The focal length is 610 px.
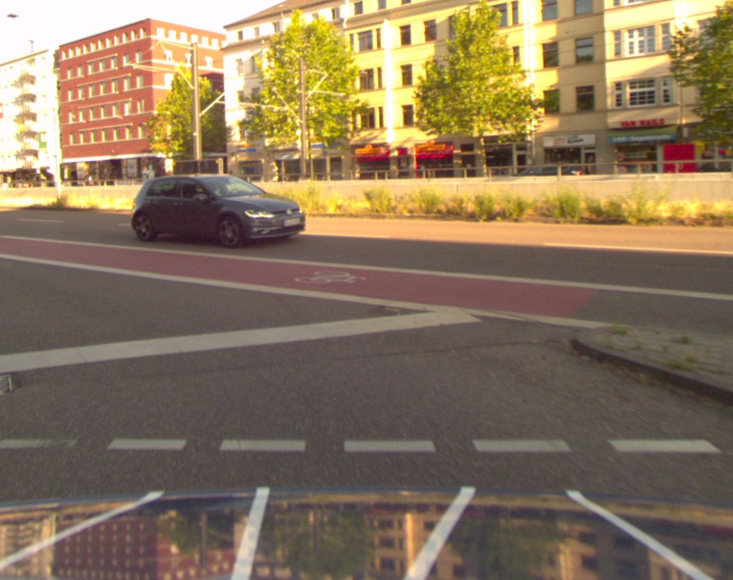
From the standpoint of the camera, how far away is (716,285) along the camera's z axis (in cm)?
826

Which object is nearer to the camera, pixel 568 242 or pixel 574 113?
pixel 568 242

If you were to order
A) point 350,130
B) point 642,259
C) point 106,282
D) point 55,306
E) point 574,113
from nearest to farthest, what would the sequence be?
point 55,306
point 106,282
point 642,259
point 574,113
point 350,130

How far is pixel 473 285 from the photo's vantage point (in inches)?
331

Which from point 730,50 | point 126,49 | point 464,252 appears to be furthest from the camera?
point 126,49

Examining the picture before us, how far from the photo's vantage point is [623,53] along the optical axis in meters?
41.9

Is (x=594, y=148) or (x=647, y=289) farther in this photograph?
(x=594, y=148)

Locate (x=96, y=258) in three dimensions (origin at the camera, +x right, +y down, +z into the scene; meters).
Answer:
(-5.35, -0.57, 11.35)

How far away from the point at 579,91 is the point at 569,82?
38.2 inches

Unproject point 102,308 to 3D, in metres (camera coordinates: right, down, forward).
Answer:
(-3.41, 0.26, 7.49)

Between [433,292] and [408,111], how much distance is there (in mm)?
46088

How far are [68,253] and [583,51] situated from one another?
4766 centimetres

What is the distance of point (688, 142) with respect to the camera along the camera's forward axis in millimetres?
41882

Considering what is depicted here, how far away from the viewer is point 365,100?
167 ft

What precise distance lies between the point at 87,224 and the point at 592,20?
38554 mm

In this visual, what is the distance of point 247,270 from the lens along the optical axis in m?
10.1

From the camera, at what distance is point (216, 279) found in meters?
9.09

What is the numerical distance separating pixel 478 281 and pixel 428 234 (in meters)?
5.00

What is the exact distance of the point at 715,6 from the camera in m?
39.4

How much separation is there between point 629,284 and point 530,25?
42.2m

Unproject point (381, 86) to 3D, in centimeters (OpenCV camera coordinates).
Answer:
(122, -1752, 5134)

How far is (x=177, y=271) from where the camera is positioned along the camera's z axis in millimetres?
9778

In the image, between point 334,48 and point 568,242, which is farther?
point 334,48
